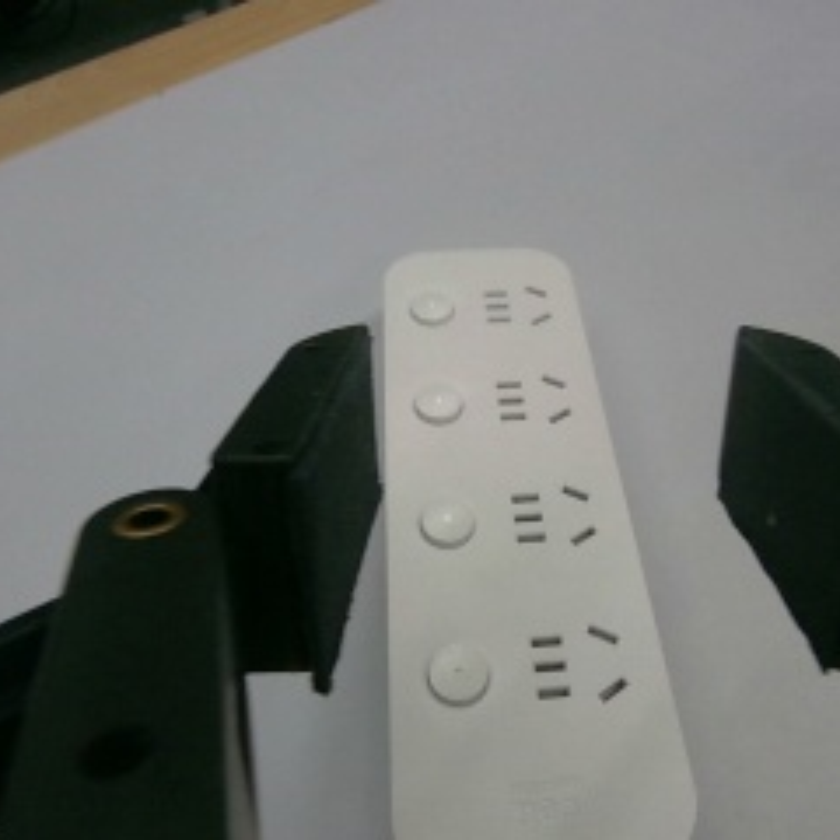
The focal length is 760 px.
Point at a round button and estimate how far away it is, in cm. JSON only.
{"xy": [456, 666], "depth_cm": 18.3}
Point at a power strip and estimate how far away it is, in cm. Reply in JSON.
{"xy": [540, 747], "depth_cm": 17.3}
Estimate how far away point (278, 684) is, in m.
0.211
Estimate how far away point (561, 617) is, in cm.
19.4
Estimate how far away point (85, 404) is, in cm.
27.6
